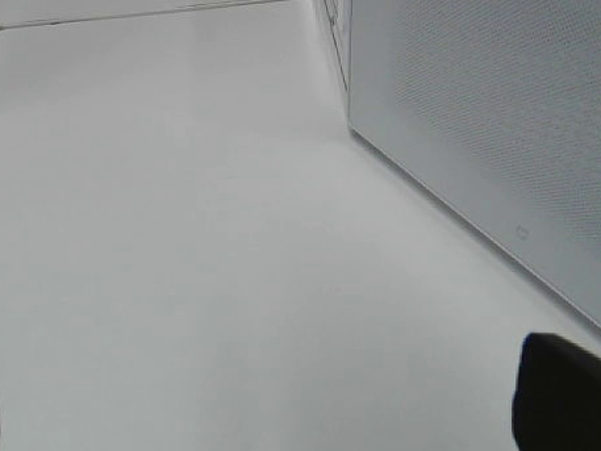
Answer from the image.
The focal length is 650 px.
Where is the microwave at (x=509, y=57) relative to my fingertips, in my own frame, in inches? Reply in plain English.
Estimate: 5.5 inches to the right, 1.0 inches up and 10.1 inches forward.
